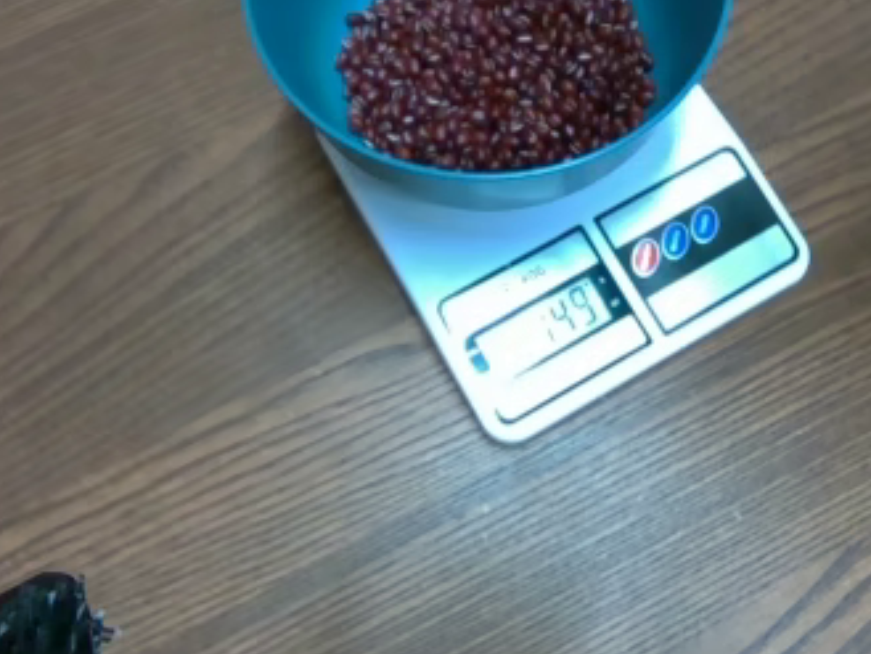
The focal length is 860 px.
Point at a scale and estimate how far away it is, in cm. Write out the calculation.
Pixel: (573, 287)
Edge pixels: (411, 298), (724, 120)
Size in pixels = √((724 − 411)² + (298 − 120)²) = 360 px
Real size ≈ 15.2 cm
Distance = focal length × real size / size in pixels = 860 × 15.2 / 360 = 36.3 cm
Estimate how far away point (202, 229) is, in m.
0.373
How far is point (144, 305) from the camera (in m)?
0.362
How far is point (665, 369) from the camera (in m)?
0.354
